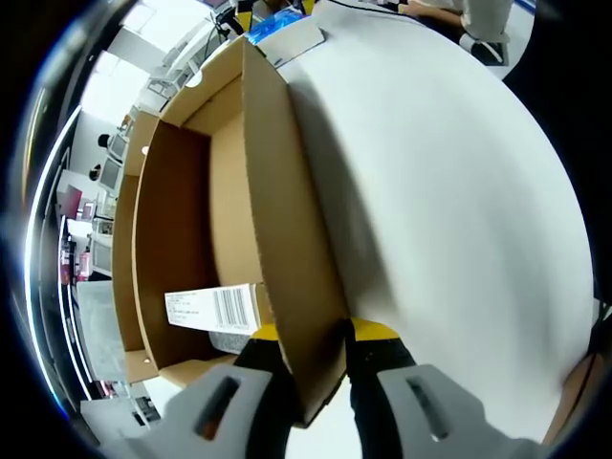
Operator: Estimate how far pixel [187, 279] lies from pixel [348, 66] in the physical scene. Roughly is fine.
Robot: The distance is about 29 centimeters.
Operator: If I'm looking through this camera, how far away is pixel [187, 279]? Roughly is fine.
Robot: Close to 17 centimeters.
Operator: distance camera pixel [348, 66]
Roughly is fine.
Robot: Depth: 17 centimeters.
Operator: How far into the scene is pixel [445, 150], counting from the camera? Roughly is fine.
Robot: Its depth is about 12 centimeters.
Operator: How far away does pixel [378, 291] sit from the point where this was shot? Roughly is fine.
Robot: Roughly 13 centimeters from the viewpoint.
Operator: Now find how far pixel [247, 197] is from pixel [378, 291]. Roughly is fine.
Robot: The distance is about 15 centimeters.
